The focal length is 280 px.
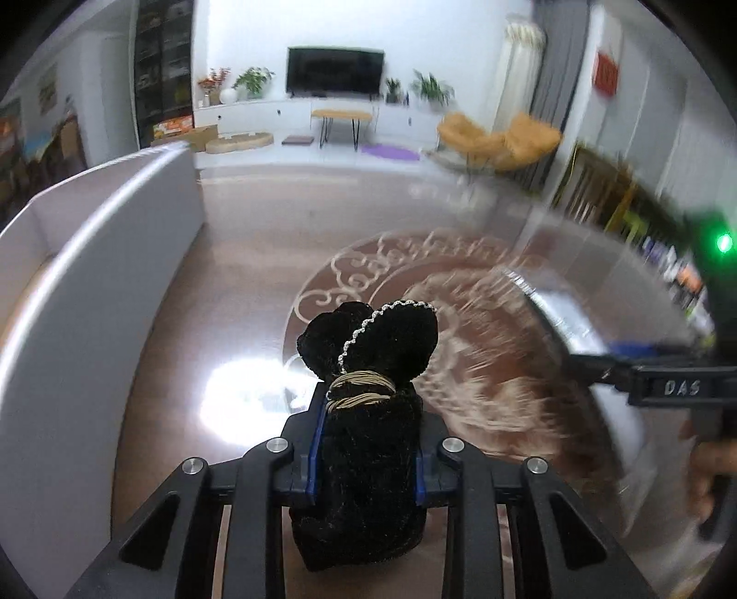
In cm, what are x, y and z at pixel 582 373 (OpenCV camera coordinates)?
(14.4, 3.6, 14.1)

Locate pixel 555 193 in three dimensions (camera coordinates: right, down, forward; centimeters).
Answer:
(171.5, -111.4, 190.5)

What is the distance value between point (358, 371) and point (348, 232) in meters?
0.211

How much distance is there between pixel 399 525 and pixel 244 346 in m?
0.151

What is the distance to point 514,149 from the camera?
1.567 metres

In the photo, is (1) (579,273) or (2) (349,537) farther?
(1) (579,273)

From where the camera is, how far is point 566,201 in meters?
1.821

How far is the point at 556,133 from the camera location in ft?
4.510

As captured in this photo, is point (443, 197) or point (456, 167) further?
point (456, 167)

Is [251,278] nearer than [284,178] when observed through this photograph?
Yes

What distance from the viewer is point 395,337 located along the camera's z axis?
0.107m

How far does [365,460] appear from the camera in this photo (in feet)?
0.252

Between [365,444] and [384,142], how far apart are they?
9.366ft

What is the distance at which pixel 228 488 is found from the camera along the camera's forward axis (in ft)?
0.203

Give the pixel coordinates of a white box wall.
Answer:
[92,258]

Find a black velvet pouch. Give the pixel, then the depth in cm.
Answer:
(368, 414), 8.7 cm

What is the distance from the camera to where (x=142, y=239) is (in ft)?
0.530

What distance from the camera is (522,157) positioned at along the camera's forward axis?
61.76 inches

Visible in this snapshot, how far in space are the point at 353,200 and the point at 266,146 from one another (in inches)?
93.81
